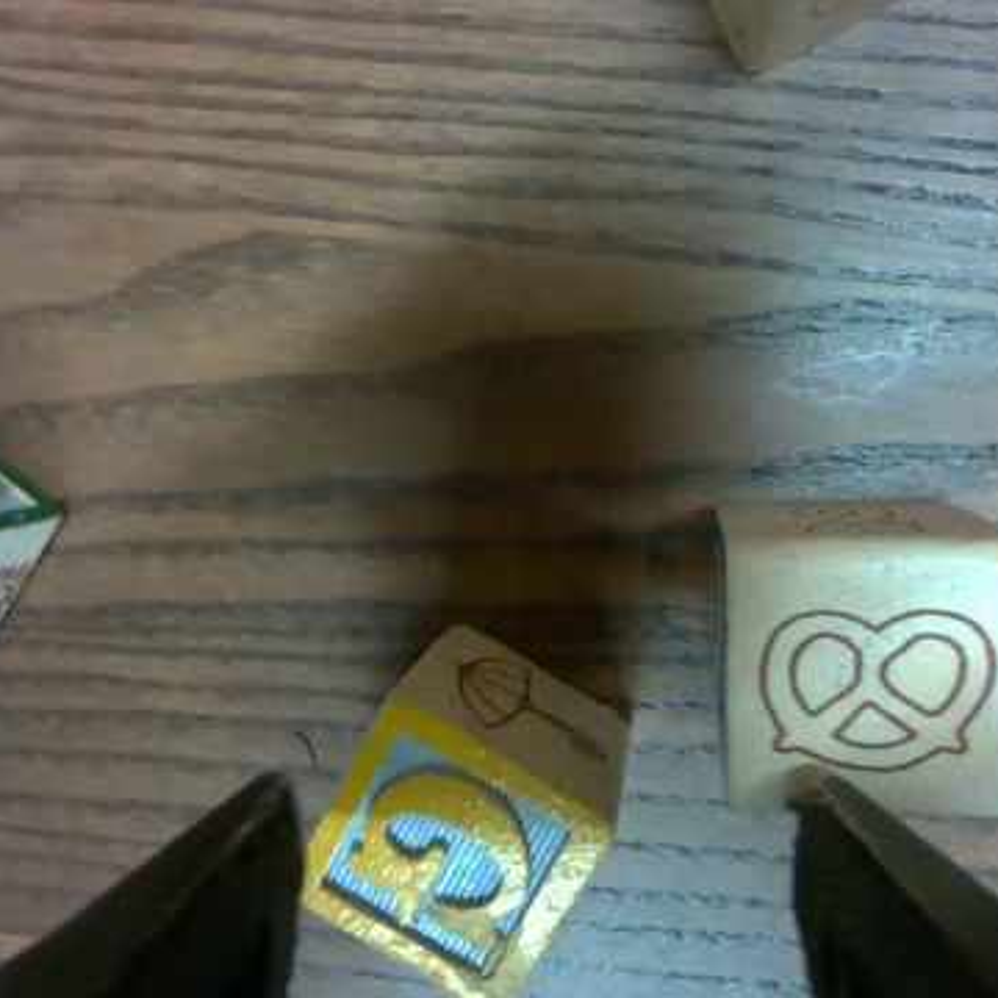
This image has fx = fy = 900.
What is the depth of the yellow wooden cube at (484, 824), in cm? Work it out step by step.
Physical size ≈ 2.9 cm
Edges: (361, 752), (584, 882)
Size in pixels = √((584 − 361)² + (882 − 752)²) = 258 px
Distance from the camera = focal length × physical size ÷ size in pixels = 900 × 2.9 ÷ 258 = 10.1 cm
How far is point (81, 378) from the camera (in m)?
0.133
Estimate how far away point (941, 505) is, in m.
0.112
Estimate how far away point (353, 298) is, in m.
0.125
